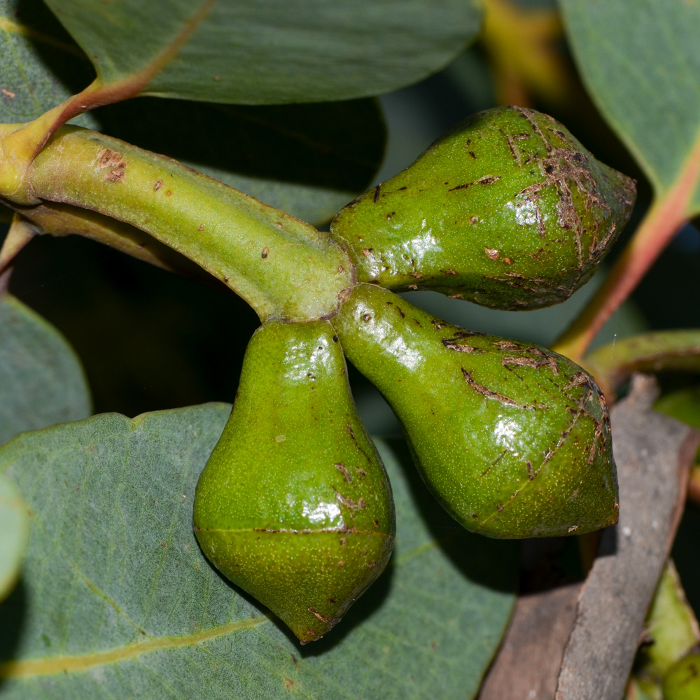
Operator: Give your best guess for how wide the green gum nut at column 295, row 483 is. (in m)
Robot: About 0.013 m.
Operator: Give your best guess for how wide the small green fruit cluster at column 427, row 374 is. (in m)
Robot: About 0.028 m.
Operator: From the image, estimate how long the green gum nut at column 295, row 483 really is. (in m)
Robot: close to 0.022 m
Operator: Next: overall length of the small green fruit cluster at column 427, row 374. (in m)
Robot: That's around 0.039 m.
